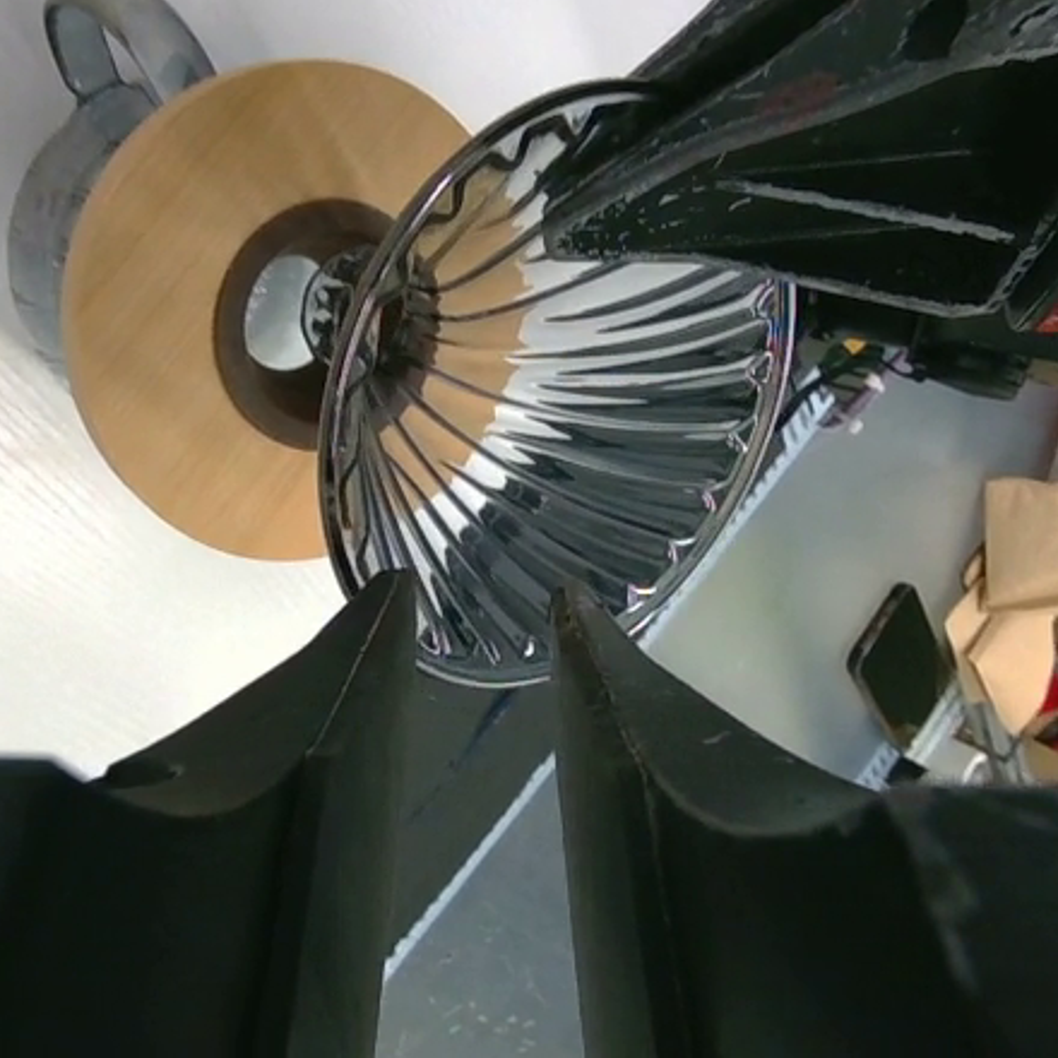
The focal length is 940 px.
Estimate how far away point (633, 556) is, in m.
0.198
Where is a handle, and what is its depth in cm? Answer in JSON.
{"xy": [150, 22], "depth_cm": 21.2}
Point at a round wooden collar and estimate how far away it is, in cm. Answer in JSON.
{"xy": [294, 157], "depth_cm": 20.8}
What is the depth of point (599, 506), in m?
0.203
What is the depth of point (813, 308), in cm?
50.2
